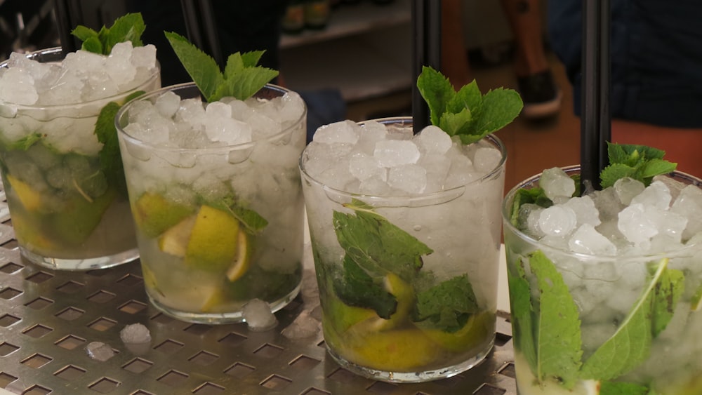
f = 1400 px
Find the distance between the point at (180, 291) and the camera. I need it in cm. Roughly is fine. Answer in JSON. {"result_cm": 67}
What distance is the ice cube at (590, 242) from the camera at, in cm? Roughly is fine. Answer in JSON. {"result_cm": 53}
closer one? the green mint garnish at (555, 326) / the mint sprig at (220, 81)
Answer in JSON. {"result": "green mint garnish"}
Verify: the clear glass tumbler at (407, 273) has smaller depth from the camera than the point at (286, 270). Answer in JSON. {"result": true}
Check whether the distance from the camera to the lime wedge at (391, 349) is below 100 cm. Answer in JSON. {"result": true}
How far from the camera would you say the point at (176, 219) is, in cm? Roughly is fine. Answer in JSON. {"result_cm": 65}
